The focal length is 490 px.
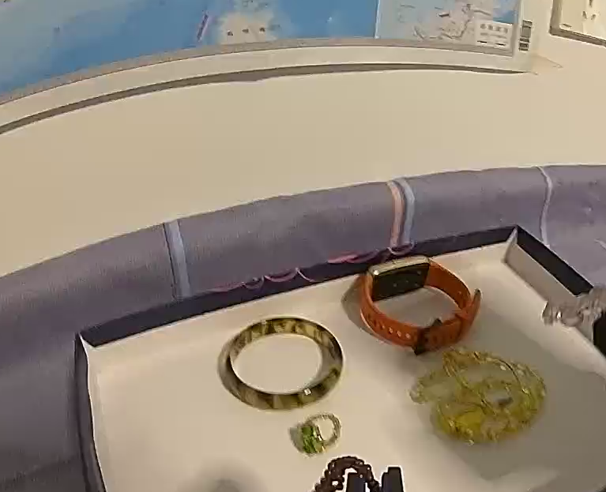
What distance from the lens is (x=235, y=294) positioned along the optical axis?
0.885 ft

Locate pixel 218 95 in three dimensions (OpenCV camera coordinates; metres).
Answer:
(-0.056, -0.099, 0.302)

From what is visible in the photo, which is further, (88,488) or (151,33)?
(151,33)

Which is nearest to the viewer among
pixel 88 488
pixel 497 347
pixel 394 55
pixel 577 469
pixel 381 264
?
pixel 88 488

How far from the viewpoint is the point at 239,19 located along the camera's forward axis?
281 mm

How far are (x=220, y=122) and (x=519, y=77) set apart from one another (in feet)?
0.849

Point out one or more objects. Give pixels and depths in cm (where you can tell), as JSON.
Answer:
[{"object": "yellow bead bracelet", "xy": [476, 396]}, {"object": "mottled bangle", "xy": [280, 363]}, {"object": "tray", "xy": [145, 388], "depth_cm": 24.0}, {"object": "small green ring", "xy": [317, 433]}, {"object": "dark purple bead bracelet", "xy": [333, 482]}, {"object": "orange watch", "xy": [415, 306], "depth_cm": 29.4}]

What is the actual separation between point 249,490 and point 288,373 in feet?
0.233

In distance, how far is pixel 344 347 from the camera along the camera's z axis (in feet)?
0.864

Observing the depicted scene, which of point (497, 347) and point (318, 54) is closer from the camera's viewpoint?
point (497, 347)

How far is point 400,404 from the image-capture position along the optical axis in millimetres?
229

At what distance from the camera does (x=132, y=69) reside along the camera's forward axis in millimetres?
271

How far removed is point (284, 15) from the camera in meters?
0.291

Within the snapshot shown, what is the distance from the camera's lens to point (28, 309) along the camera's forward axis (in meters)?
0.278

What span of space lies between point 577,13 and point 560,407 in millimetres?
359

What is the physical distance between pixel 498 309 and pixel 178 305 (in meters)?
0.198

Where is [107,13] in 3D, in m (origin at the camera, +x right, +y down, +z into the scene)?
(-0.116, -0.143, 0.248)

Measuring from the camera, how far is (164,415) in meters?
0.225
